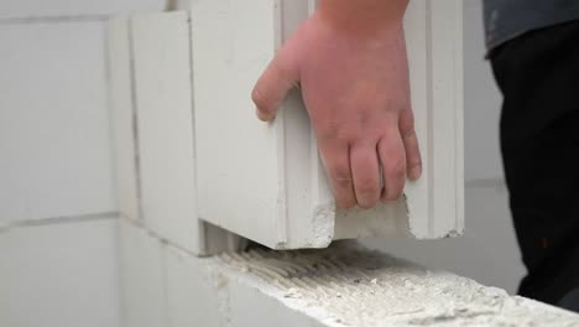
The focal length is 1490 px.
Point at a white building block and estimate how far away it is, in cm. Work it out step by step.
Pixel: (158, 131)
Edges: (139, 17), (178, 245)
Size in pixels = √((178 - 139)² + (245 - 17)²) = 231 px
Actual size ≈ 25.5 cm
Depth = focal length · actual size / size in pixels = 1490 · 25.5 / 231 = 164.5 cm
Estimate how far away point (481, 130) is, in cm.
199.5
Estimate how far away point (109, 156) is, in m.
1.809
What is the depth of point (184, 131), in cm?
156.2
